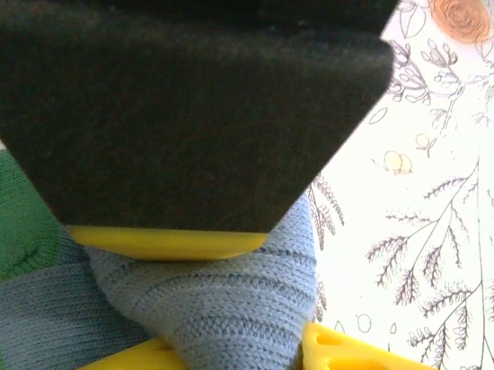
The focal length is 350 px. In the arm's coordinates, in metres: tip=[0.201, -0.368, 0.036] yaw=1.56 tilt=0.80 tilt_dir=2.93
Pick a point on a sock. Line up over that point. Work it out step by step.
Sock: at (233, 316)
Going straight down, the gripper lands at: (245, 344)
Offset right in the image ≈ -0.008 m
Offset up in the image ≈ 0.006 m
Image right, in the arm's axes = (cos(yaw), sin(yaw)) = (cos(1.56), sin(1.56)) = (0.011, 1.000)
Image up, in the arm's axes = (-sin(yaw), cos(yaw)) = (-1.000, 0.011)
Move = offset right · image right + offset up · image up = -0.008 · (0.011, 1.000) + 0.006 · (-1.000, 0.011) = (-0.006, -0.008) m
Goal = tip + move = (0.201, -0.368) + (-0.006, -0.008) = (0.195, -0.376) m
Length of the move = √((-0.006)² + (-0.008)²) = 0.010 m
Lined up to begin with (within 0.02 m)? 0.010 < 0.02, so yes
